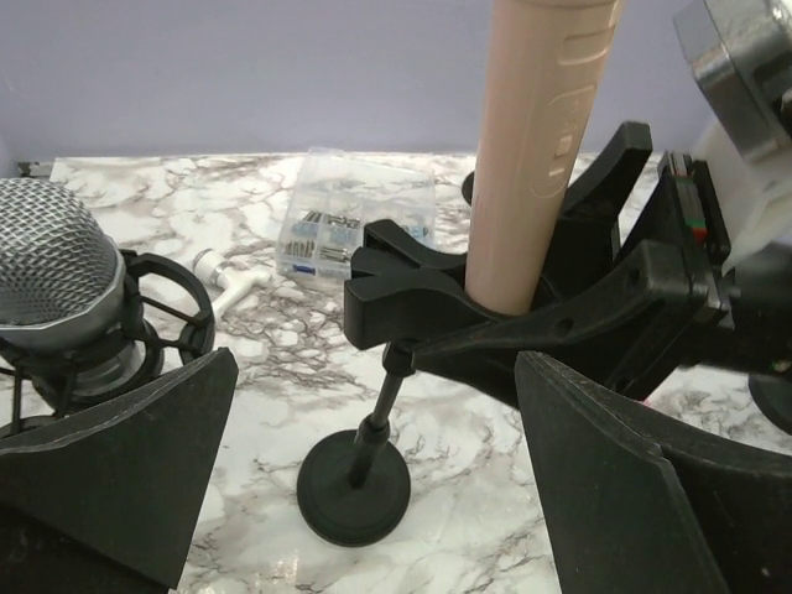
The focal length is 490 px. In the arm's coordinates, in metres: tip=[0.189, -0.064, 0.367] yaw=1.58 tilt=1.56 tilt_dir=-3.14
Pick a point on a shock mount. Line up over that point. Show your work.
Shock mount: pixel (133, 318)
Where the gripper would land: (322, 576)
Error right in the image ~ -0.099 m
Error up in the image ~ 0.043 m
Image right, in the arm's axes = (cos(yaw), sin(yaw)) = (cos(1.58), sin(1.58)) = (-0.009, 1.000)
Image up, in the arm's axes = (-sin(yaw), cos(yaw)) = (-1.000, -0.009)
Move = error right * image right + error up * image up = -0.099 * (-0.009, 1.000) + 0.043 * (-1.000, -0.009) = (-0.042, -0.099) m
Goal = tip + move = (0.189, -0.064) + (-0.042, -0.099) = (0.147, -0.163) m
Length of the move = sqrt((-0.042)**2 + (-0.099)**2) = 0.108 m
Lined up to begin with (within 0.02 m)? 0.108 >= 0.02, so no
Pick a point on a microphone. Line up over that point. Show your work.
Microphone: pixel (538, 149)
Where the gripper would land: (322, 576)
Error right in the image ~ 0.047 m
Error up in the image ~ 0.062 m
Image right, in the arm's axes = (cos(yaw), sin(yaw)) = (cos(1.58), sin(1.58)) = (-0.009, 1.000)
Image up, in the arm's axes = (-sin(yaw), cos(yaw)) = (-1.000, -0.009)
Move = error right * image right + error up * image up = 0.047 * (-0.009, 1.000) + 0.062 * (-1.000, -0.009) = (-0.062, 0.046) m
Goal = tip + move = (0.189, -0.064) + (-0.062, 0.046) = (0.127, -0.018) m
Length of the move = sqrt((-0.062)**2 + 0.046**2) = 0.077 m
Lined up to begin with (within 0.02 m)? 0.077 >= 0.02, so no
